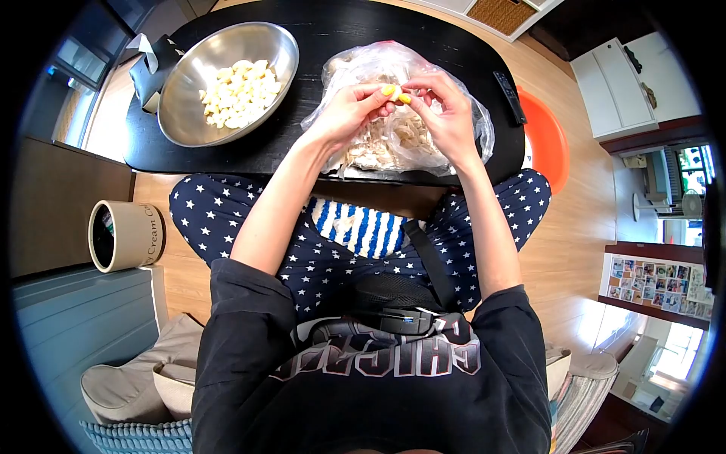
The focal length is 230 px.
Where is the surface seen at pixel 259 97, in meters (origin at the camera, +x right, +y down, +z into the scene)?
(-0.182, -0.237, 0.315)

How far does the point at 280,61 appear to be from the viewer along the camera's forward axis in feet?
0.936

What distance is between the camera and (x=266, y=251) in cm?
27.2

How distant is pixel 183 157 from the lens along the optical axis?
31.4cm

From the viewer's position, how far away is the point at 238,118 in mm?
317

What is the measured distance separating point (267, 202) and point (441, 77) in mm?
256

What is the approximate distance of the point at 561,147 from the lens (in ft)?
1.797

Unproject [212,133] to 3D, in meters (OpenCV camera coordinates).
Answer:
(-0.274, -0.183, 0.321)

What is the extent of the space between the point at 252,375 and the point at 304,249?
0.222 m

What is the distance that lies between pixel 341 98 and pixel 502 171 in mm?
364

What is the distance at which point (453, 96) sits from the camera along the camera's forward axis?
21.2 cm

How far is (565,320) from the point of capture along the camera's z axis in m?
0.968

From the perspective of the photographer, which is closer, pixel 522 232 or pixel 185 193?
pixel 185 193

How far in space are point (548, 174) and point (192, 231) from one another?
0.940 m

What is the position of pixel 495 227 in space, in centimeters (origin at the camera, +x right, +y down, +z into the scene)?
(17.0, -1.2, 27.1)

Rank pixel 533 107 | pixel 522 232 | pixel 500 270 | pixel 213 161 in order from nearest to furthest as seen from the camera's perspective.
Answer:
pixel 500 270 < pixel 213 161 < pixel 522 232 < pixel 533 107

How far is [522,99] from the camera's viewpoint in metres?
0.566

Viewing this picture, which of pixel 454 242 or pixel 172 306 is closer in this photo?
pixel 454 242

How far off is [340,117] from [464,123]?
0.466 feet

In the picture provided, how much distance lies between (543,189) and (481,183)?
219 millimetres

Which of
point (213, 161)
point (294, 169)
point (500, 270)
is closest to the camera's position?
point (294, 169)

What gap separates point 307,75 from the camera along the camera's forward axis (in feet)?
1.127

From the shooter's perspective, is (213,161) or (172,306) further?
(172,306)
